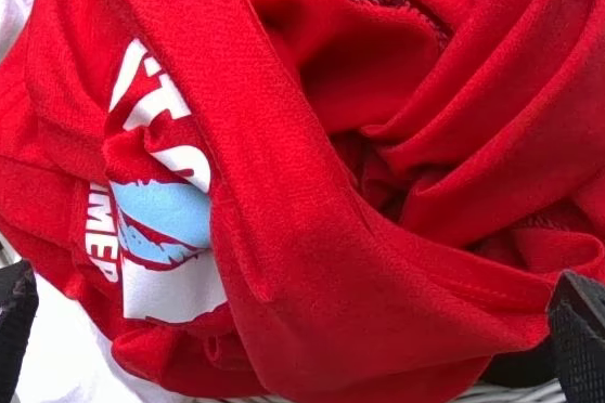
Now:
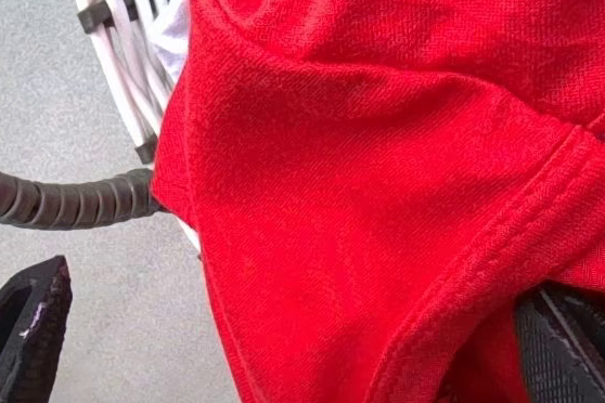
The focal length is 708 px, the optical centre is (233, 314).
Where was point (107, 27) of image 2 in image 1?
out of view
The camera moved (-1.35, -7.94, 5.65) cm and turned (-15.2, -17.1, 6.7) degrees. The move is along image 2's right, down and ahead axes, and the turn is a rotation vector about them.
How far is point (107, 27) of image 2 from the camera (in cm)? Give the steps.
Match in image 1: out of view, so can't triangulate
Estimated depth ≈ 20.0 cm
